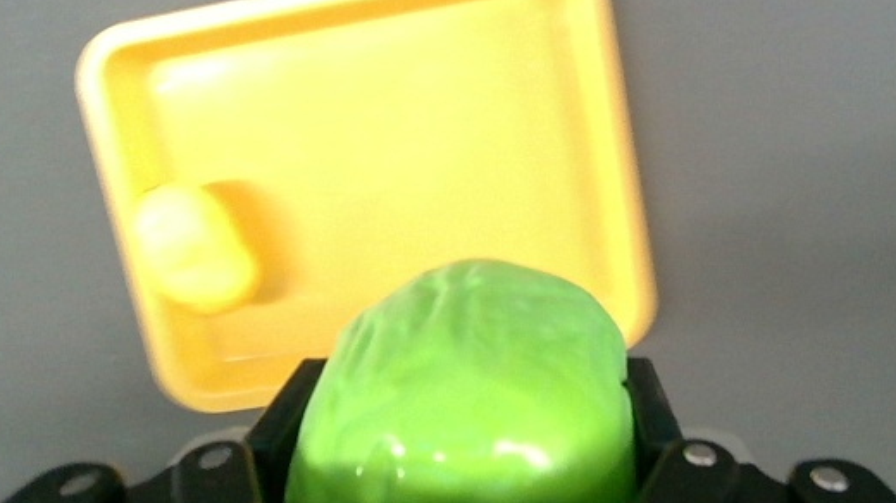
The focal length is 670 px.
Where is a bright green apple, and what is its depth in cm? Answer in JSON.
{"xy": [460, 426], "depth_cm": 11.0}
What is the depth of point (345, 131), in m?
0.439
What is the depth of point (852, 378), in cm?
45.3
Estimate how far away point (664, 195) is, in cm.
43.8
